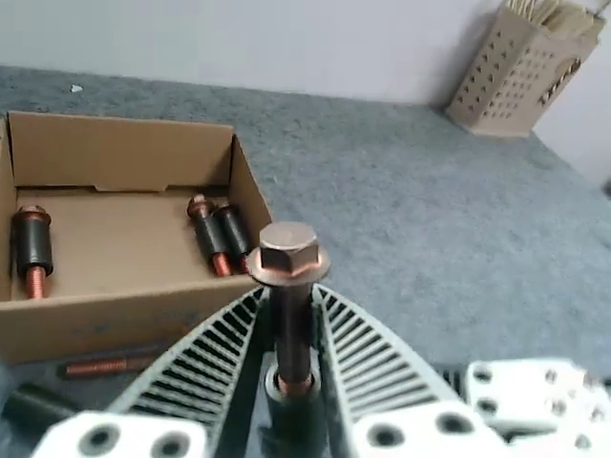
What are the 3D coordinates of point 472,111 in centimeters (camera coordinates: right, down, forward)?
(23.2, -16.4, 59.9)

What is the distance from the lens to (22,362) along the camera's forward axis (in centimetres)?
22.0

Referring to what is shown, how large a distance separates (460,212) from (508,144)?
240 mm

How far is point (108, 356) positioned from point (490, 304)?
295mm

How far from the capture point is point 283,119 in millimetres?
480

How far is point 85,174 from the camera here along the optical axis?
0.991ft

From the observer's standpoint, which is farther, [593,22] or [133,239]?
[593,22]

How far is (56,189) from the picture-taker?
11.98 inches

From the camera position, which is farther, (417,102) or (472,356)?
(417,102)

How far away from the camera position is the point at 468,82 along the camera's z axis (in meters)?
0.599

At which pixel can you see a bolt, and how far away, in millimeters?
[287,262], 103 millimeters

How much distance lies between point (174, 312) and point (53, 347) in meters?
0.061

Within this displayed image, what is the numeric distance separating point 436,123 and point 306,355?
1.798 feet

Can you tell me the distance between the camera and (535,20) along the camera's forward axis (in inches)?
21.61

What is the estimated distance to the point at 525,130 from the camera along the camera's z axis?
0.653 metres

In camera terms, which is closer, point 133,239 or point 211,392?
point 211,392

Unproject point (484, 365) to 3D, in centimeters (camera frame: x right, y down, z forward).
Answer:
(5.7, 4.3, 13.7)

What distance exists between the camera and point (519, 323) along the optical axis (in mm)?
361
